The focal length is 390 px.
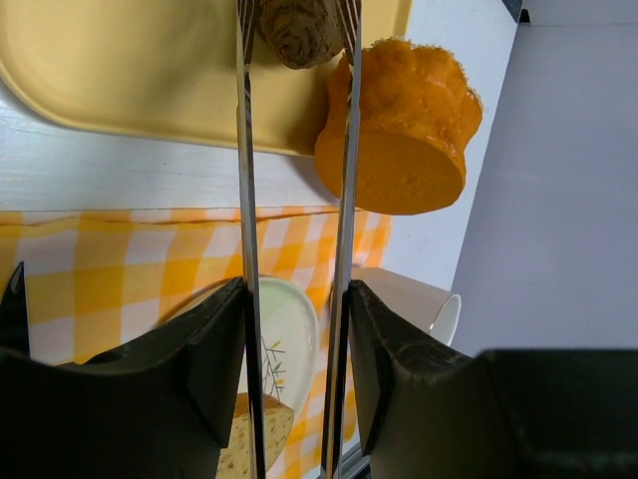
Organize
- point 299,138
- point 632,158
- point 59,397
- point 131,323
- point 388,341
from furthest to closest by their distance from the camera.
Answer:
point 632,158 > point 299,138 > point 131,323 > point 388,341 > point 59,397

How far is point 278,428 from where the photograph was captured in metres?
0.338

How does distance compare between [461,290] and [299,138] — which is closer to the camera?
[299,138]

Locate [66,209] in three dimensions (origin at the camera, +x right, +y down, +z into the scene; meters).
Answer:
(-0.122, -0.017, 0.193)

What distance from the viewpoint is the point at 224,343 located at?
0.378ft

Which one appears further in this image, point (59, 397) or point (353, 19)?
point (353, 19)

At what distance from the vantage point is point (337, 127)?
0.849ft

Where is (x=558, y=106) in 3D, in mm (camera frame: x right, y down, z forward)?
(417, -231, 652)

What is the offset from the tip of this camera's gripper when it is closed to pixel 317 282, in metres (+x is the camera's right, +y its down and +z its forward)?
(0.011, 0.021, 0.223)

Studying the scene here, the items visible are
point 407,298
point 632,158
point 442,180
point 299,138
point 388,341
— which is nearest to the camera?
point 388,341

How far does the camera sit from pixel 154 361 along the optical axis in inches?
2.78

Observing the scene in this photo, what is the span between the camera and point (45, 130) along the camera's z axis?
17.9 cm

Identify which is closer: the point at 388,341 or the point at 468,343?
the point at 388,341

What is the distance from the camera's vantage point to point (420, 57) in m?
0.249

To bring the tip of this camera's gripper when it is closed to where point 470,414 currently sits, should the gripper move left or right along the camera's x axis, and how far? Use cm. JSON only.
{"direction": "right", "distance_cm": 2.4}

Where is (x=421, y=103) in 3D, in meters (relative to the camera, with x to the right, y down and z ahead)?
(0.069, -0.088, 0.247)

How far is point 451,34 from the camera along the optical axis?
1.480 feet

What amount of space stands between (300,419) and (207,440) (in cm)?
34.5

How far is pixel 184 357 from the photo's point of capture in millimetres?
81

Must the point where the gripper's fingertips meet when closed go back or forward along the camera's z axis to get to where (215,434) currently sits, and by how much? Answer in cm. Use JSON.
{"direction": "back", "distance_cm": 4.4}

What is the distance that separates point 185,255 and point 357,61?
0.512ft

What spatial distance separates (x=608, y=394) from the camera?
0.104 ft

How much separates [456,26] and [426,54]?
26.3cm

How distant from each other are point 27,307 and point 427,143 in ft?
0.766

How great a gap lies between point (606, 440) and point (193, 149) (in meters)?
0.242

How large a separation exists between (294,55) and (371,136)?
69 mm

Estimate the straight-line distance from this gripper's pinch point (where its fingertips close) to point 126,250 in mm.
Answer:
118
